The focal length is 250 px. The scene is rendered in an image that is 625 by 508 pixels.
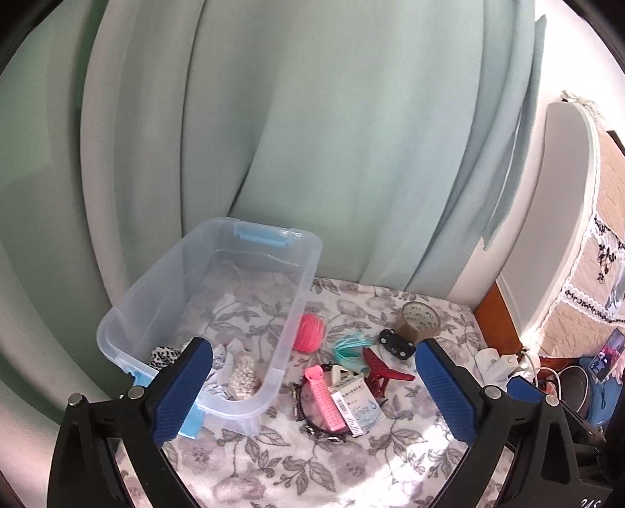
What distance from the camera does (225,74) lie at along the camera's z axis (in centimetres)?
28.9

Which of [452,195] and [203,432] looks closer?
[203,432]

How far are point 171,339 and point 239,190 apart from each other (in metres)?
0.288

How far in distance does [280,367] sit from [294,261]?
9.61 inches

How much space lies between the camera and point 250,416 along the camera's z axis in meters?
0.158

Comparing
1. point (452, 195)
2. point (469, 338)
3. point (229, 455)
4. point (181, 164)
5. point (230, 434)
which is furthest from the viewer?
point (469, 338)

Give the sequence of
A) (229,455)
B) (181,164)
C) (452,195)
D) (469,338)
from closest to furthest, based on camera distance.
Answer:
(229,455) → (181,164) → (452,195) → (469,338)

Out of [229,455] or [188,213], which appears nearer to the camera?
[229,455]

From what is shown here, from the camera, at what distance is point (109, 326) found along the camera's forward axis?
0.627 ft

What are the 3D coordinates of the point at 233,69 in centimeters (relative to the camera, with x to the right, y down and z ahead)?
(-12.1, -29.0, 28.9)

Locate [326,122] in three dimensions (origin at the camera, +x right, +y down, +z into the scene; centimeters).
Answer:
(2.1, -20.0, 33.5)

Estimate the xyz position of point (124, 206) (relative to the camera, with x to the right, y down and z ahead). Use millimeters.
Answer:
(-269, -73, 274)

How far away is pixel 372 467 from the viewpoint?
23.0cm

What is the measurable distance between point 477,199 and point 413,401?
371 millimetres

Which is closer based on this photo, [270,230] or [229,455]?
[229,455]

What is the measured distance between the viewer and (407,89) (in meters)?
0.304

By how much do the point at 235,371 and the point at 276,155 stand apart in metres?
0.323

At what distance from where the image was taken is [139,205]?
29.8cm

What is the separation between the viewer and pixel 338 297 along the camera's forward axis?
1.711 ft

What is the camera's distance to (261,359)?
371mm

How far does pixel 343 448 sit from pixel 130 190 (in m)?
0.467

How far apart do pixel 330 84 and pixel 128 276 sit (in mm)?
415

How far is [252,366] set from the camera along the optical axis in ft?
0.957
